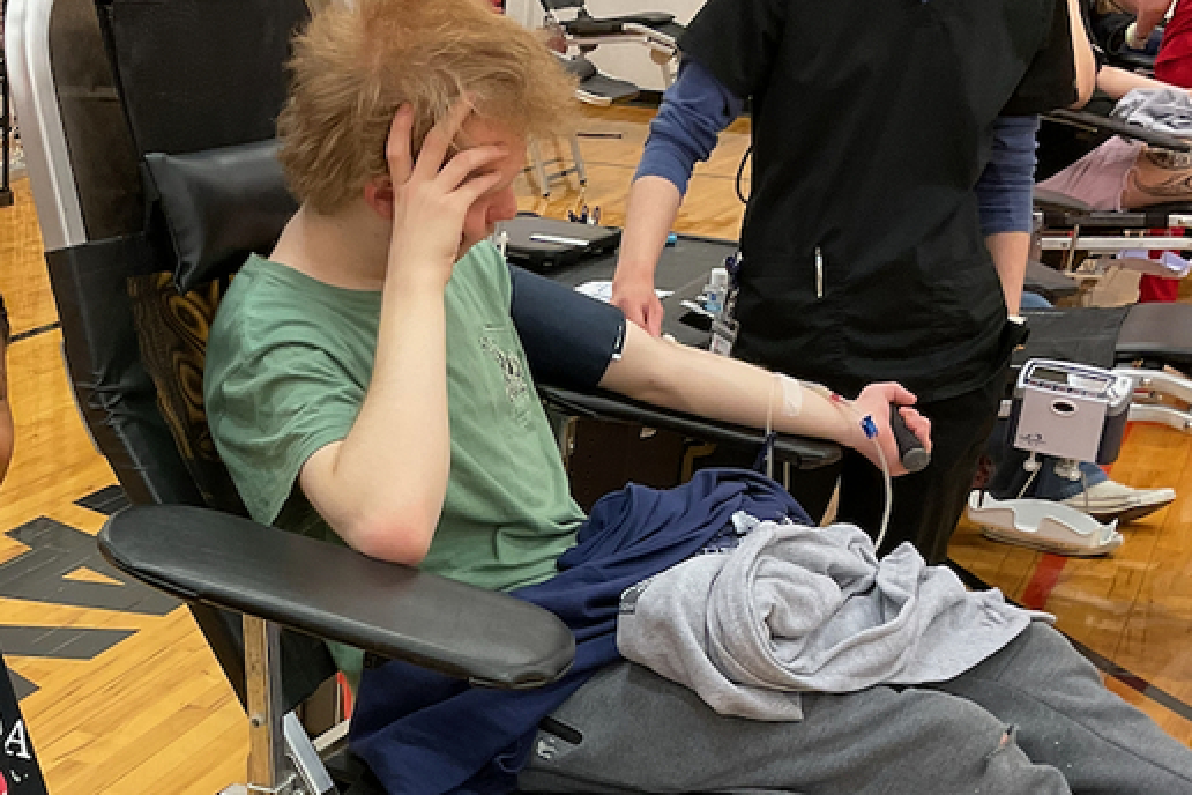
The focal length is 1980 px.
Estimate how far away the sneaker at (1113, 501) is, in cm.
473.0
